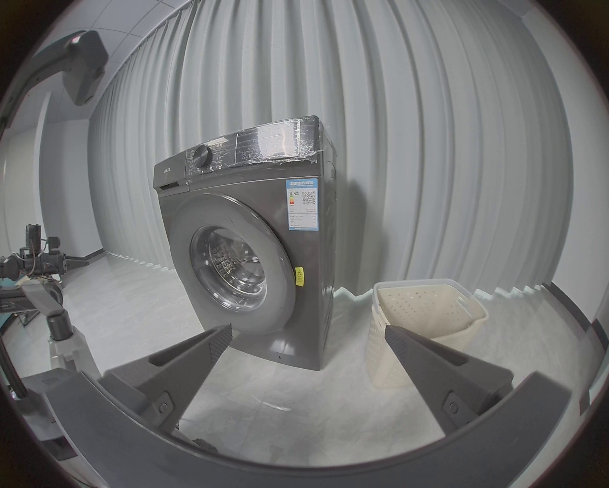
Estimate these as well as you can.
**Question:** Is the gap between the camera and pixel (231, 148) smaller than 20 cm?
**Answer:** no

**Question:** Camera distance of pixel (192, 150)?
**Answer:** around 36.5 cm

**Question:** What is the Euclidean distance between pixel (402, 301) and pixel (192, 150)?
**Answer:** around 88.2 cm

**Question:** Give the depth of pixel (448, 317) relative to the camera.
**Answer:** around 51.4 cm

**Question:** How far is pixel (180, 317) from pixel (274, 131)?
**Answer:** around 114.6 cm

